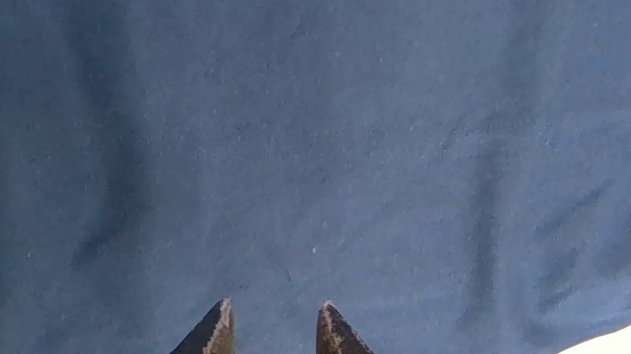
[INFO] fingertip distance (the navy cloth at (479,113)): 109 mm.
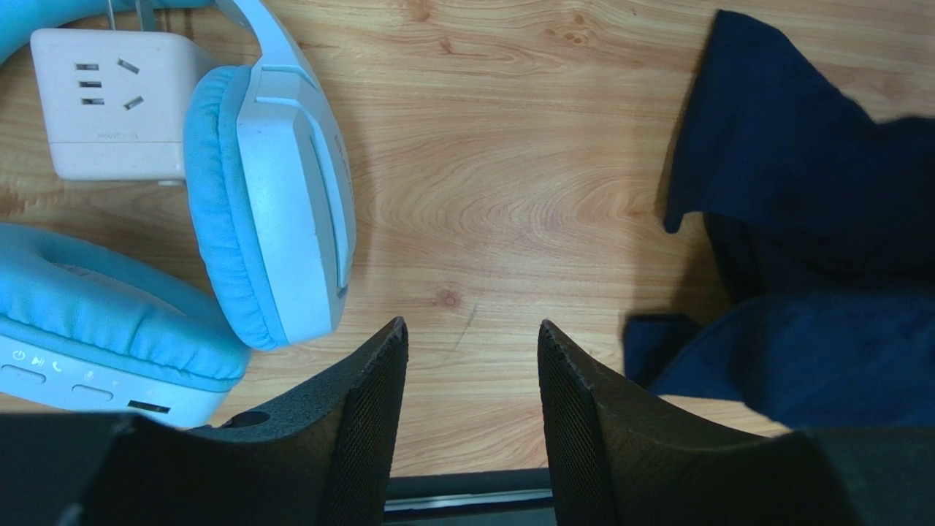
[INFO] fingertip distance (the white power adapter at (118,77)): 171 mm.
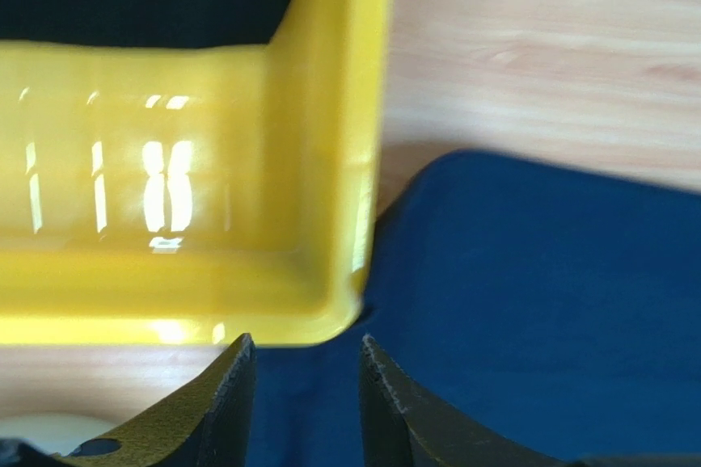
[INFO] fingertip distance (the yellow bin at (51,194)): 134 mm.
